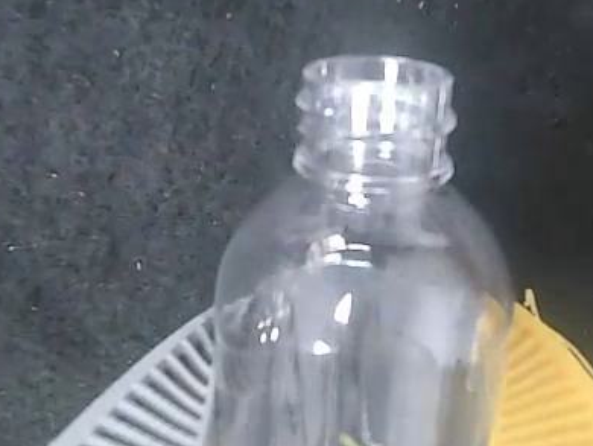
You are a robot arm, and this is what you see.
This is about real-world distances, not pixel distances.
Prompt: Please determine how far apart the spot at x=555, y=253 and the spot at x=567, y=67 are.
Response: 3.9 cm

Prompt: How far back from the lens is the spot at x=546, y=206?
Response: 13.9 cm

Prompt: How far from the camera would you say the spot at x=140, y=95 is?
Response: 13.7 cm

